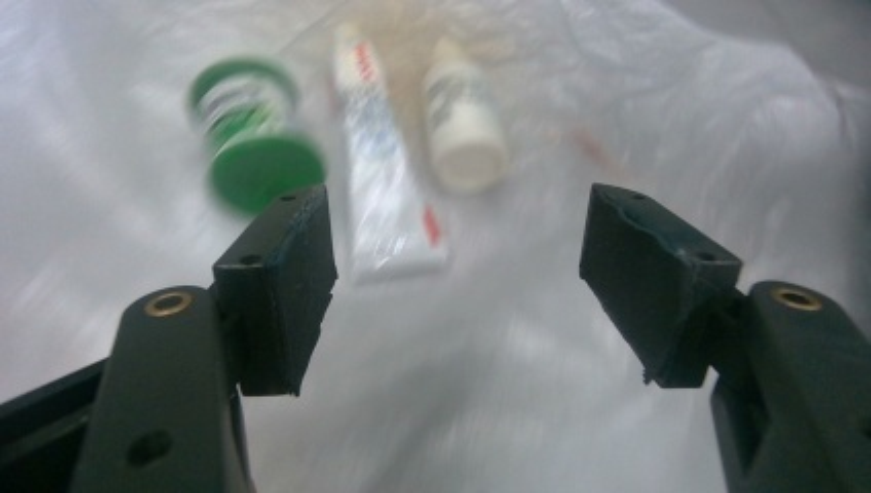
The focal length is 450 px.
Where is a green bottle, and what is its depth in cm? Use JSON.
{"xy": [268, 163], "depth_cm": 14.8}
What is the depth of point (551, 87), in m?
0.228
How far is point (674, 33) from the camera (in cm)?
26.3
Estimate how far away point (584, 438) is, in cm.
13.7
